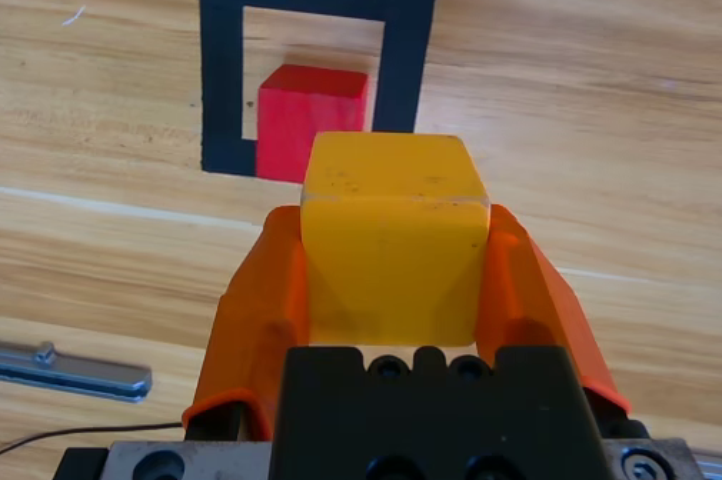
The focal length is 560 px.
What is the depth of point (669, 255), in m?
0.279
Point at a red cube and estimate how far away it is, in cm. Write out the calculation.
Pixel: (303, 102)
Edge pixels: (258, 120), (362, 128)
Size in the image = √((362 − 258)² + (128 − 120)²) = 104 px
Physical size ≈ 4.2 cm
Distance from the camera = focal length × physical size / size in the image = 560 × 4.2 / 104 = 22.6 cm
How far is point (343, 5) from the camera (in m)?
0.241
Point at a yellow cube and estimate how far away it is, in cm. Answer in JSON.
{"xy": [396, 206], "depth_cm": 12.0}
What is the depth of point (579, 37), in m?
0.237
